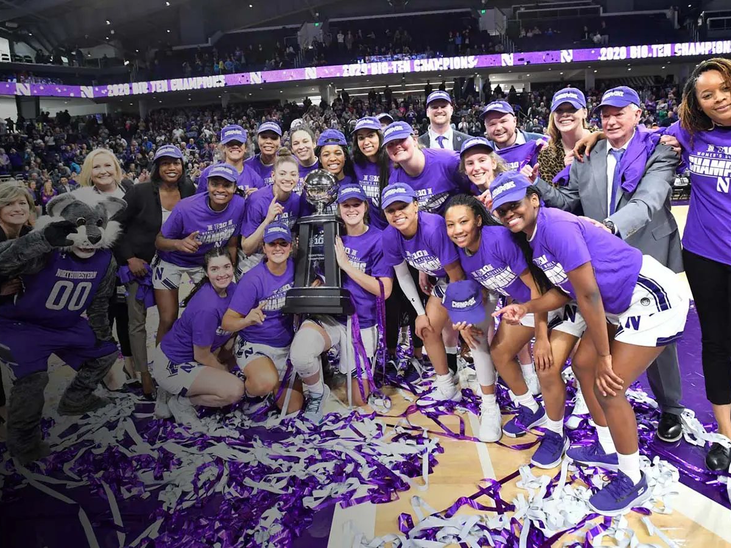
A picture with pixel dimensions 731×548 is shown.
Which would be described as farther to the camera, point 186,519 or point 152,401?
point 152,401

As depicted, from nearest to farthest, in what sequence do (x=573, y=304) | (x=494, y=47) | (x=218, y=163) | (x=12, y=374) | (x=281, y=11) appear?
1. (x=12, y=374)
2. (x=573, y=304)
3. (x=218, y=163)
4. (x=281, y=11)
5. (x=494, y=47)

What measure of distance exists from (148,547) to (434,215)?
2017mm

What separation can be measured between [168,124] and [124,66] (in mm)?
18694

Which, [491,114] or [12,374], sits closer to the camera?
[12,374]

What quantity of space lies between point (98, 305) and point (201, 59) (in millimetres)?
4165

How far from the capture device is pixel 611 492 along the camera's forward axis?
220cm

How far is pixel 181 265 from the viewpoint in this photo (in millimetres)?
2975

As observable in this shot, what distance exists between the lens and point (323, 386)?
10.5 ft

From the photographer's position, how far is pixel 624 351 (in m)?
2.18

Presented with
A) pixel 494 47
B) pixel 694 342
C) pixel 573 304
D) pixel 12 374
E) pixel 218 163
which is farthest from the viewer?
pixel 494 47

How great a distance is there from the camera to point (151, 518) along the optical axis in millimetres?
2172

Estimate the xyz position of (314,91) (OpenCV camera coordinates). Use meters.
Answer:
(-2.33, -8.29, 24.33)

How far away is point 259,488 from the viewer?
7.80 ft

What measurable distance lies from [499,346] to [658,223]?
0.97m

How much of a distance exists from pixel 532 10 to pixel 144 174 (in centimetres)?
2708

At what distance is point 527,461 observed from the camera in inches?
103

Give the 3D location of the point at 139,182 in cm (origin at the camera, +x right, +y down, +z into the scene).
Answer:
(-117, -47, 279)

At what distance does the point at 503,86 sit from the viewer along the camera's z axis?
25890mm

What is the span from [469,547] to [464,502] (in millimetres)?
281

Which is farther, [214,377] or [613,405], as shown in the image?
[214,377]

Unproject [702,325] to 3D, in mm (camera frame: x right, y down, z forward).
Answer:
(1553, 237, 2477)

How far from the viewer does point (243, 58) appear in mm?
19572
